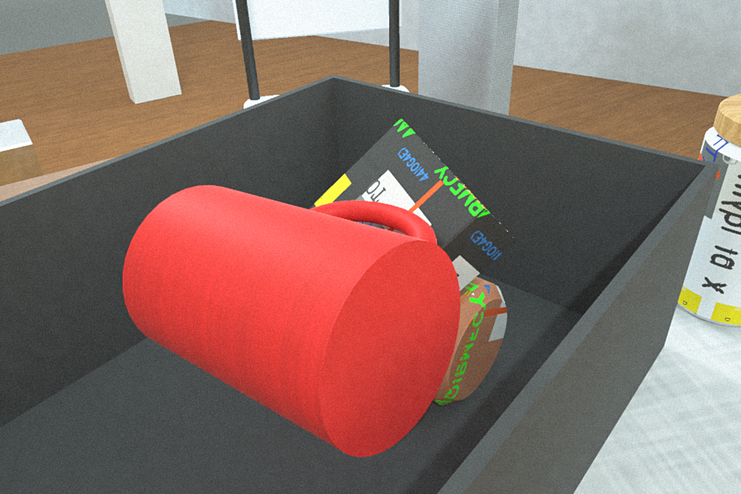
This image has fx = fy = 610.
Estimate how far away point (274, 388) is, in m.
0.189
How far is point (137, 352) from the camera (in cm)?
37.2
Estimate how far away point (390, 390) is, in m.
0.202
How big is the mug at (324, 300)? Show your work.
Actual size: about 13.0 cm
Edge pixels: (159, 204), (445, 371)
Size in the image = sqrt((445 - 159)^2 + (371 - 204)^2) = 331 px
